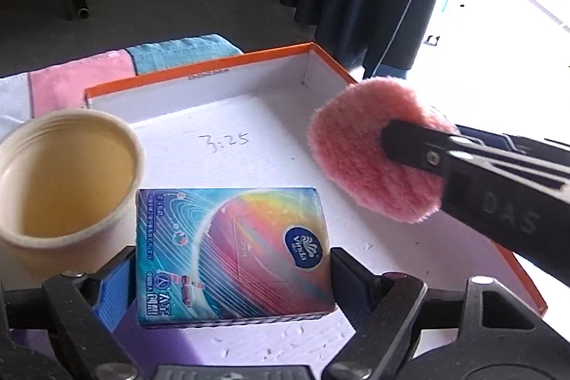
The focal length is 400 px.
### the small colourful tissue pack, width
0.07 metres

### distance from camera to the small colourful tissue pack?
0.13 metres

### Would you say the beige cup or the blue towel @ <178, 52> is farther from the camera?
the blue towel

